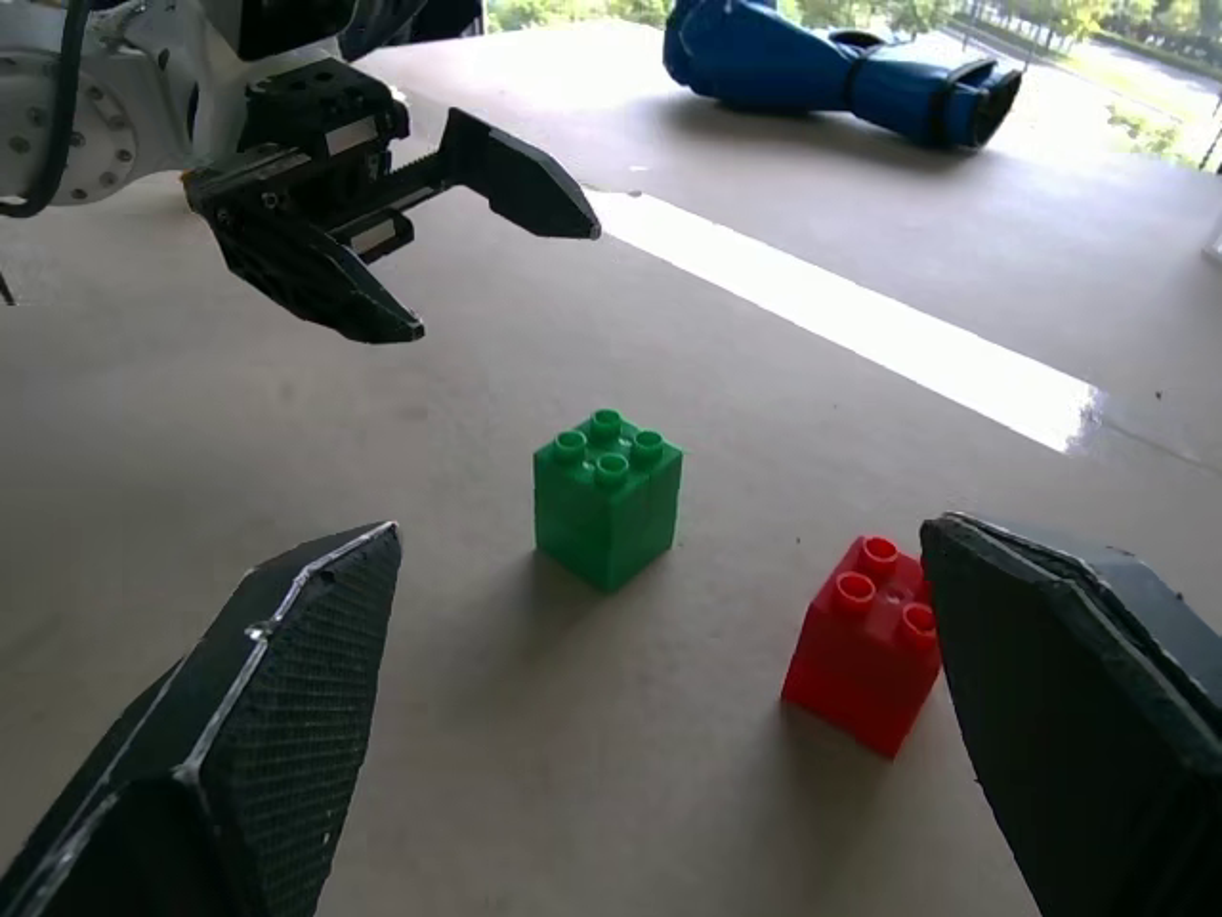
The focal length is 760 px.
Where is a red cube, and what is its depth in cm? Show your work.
Location: (867, 660)
Endpoints: (810, 605), (936, 676)
Size in the image = √((936 − 810)² + (676 − 605)²) = 145 px
Real size ≈ 3.1 cm
Distance from the camera = focal length × real size / size in the image = 760 × 3.1 / 145 = 16.2 cm
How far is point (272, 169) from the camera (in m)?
0.22
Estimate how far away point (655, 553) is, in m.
0.23
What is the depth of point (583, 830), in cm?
17.1
